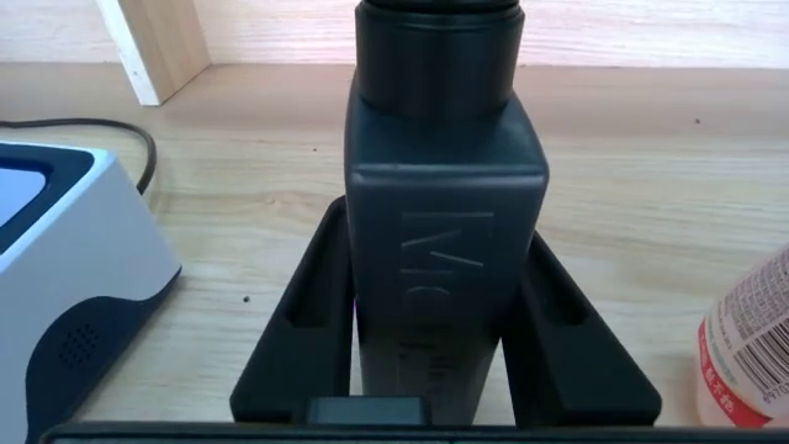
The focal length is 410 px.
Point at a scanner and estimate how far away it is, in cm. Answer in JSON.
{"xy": [62, 270], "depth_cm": 12.9}
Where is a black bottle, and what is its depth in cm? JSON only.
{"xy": [441, 210], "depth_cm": 6.9}
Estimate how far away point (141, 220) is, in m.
0.159
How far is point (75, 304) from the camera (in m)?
0.134
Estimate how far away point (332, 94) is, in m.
0.335
